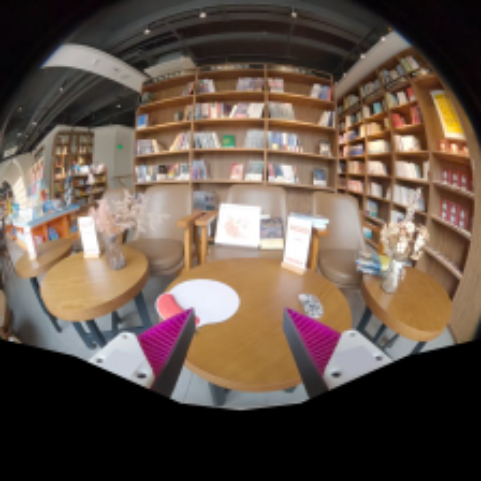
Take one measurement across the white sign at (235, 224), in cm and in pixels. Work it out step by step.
True span ≈ 28.6 cm
Opposite edges: (218, 223), (259, 227)
Span in pixels = √((259 − 218)² + (227 − 223)²) = 41 px
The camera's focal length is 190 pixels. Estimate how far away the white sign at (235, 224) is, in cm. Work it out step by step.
Distance from the camera = focal length × true span / span in pixels = 190 × 28.6 / 41 = 132.5 cm
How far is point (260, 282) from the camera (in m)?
0.673
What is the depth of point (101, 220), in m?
0.590
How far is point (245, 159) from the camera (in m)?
2.320
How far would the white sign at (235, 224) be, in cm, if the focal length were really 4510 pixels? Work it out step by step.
Distance from the camera = focal length × true span / span in pixels = 4510 × 28.6 / 41 = 3146.0 cm
